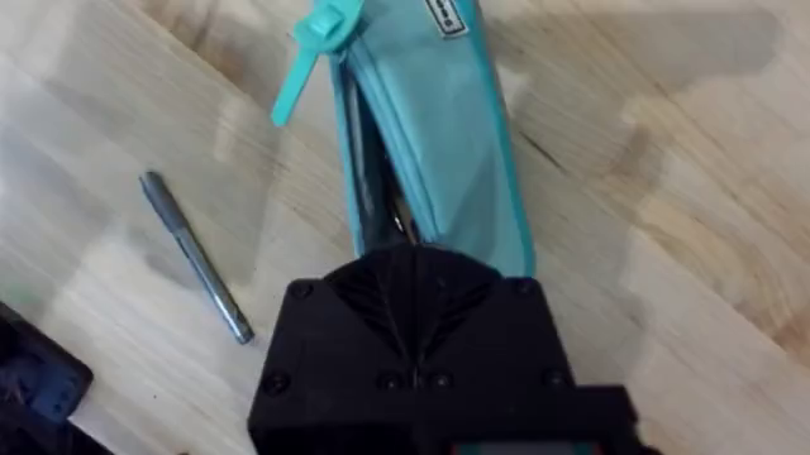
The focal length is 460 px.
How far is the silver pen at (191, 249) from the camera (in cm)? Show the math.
True size ≈ 14.1 cm
Edge pixels: (145, 172), (246, 342)
Size in pixels = √((246 − 145)² + (342 − 172)²) = 198 px
Depth = focal length × true size / size in pixels = 460 × 14.1 / 198 = 32.8 cm
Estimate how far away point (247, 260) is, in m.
0.336
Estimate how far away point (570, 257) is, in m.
0.291
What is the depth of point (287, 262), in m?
0.330
